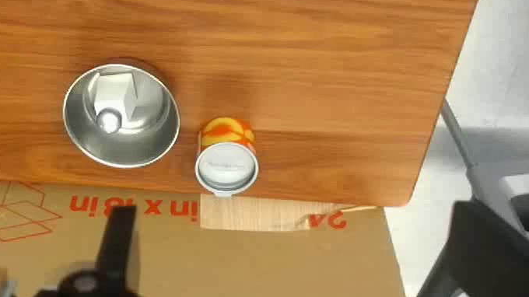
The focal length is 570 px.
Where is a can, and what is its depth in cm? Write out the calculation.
Location: (226, 169)
Edge pixels: (227, 117), (227, 196)
Span in the image = 196 - 117 = 79 px
Real span: about 8.6 cm
Distance = focal length * real span / span in the image = 570 * 8.6 / 79 = 62.1 cm
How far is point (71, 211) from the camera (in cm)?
70.5
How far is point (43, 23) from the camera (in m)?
0.57
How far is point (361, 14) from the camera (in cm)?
55.4
